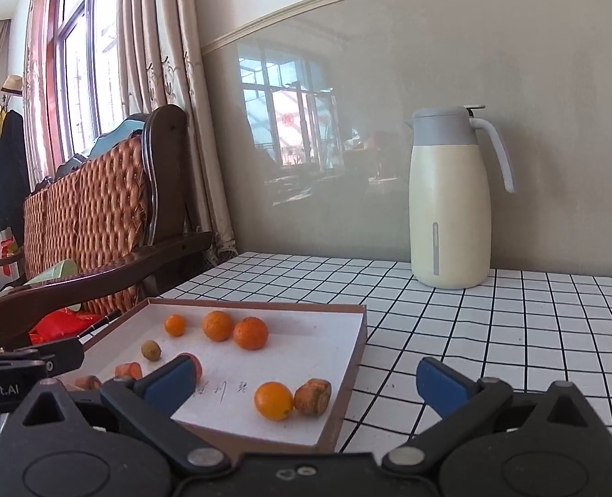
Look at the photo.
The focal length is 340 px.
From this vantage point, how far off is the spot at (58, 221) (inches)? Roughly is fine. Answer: 44 in
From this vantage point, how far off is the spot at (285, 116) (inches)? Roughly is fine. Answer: 28 in
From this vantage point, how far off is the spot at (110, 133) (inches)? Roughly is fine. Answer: 35 in
